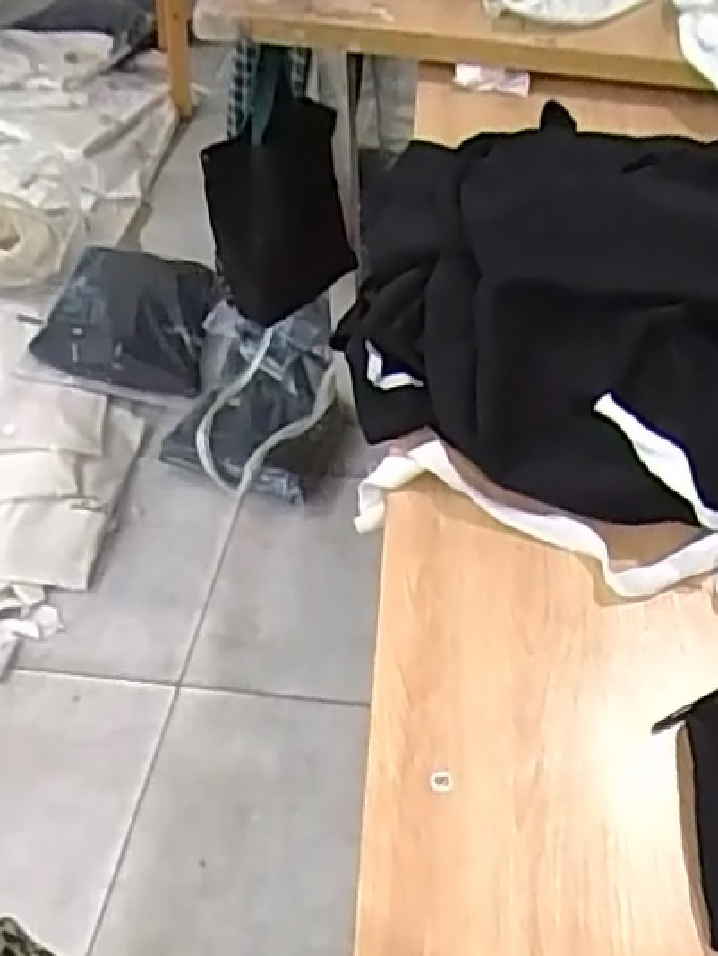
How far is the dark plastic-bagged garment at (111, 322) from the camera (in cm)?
177.8
